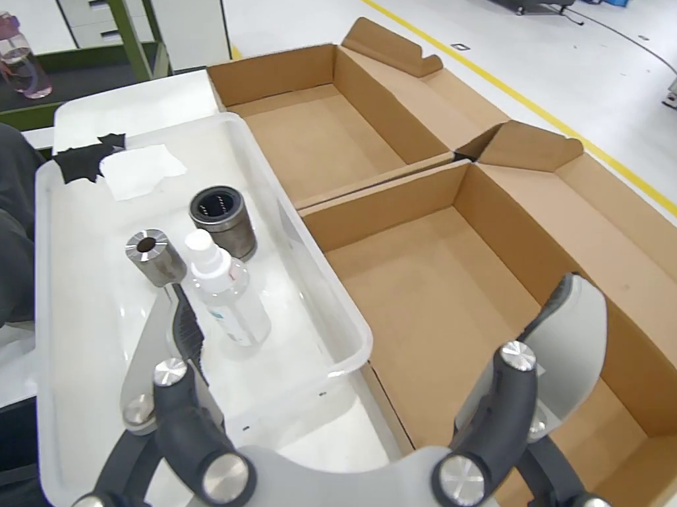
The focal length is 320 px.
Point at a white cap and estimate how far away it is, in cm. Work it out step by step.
Position in the image: (209, 260)
Endpoints: (187, 235), (229, 286)
Span in pixels = sqrt((229 - 187)**2 + (286 - 235)**2) = 66 px
True span ~ 4.3 cm
Depth = focal length * true span / span in pixels = 320 * 4.3 / 66 = 20.8 cm
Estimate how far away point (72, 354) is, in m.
0.227
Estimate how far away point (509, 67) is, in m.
2.114
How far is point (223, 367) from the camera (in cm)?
28.9
